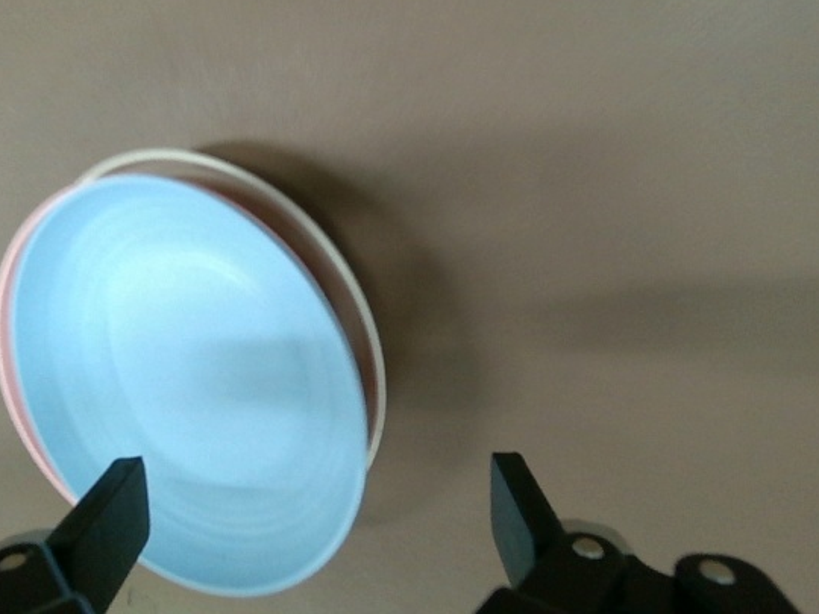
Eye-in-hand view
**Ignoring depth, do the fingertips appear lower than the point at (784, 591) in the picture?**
no

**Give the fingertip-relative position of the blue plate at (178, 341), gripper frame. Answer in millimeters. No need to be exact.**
left 71; up 7; forward 106

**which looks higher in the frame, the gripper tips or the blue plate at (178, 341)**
the blue plate at (178, 341)

